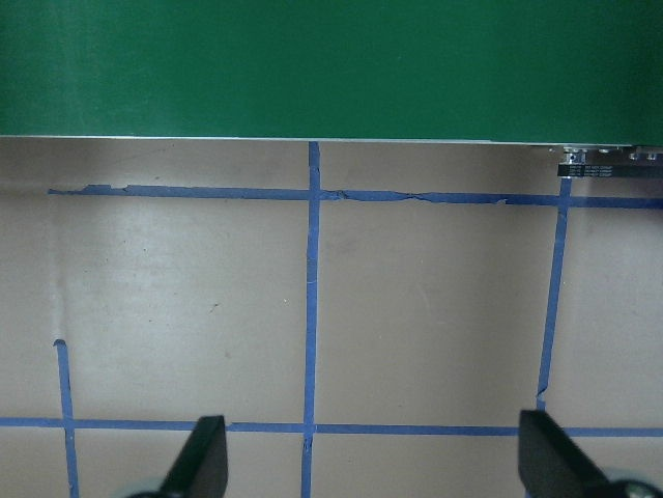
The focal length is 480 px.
Quick one: depth of the point at [183, 362]?

47.4 centimeters.

The point at [395, 88] to the point at [77, 457], how far?

47.7 centimeters.

Find the distance between the point at [364, 340] and the camera.

47.2 centimeters.

Depth of the point at [3, 338] from the viewer?

46.8 centimeters.

Range to the point at [77, 457]?

49.1 centimeters.

Along the viewing direction, how far away is the point at [625, 239]?

45.6 centimeters.

Q: distance between the point at [625, 239] and the point at [427, 236]?

19.0 centimeters.

Checking: how far is the point at [427, 236] from my camera right now?

45.4 centimeters.

